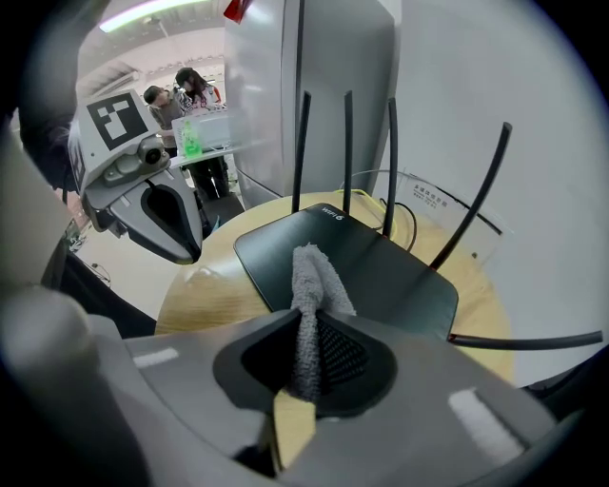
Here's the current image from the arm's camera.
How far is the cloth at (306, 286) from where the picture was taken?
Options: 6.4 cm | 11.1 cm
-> 11.1 cm
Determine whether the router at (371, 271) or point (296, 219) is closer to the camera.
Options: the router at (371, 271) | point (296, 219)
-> the router at (371, 271)
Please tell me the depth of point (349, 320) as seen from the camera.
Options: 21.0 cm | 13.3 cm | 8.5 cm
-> 8.5 cm
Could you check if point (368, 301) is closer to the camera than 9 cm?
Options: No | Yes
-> No
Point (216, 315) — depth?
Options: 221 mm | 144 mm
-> 144 mm
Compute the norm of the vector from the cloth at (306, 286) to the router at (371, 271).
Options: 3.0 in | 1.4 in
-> 3.0 in
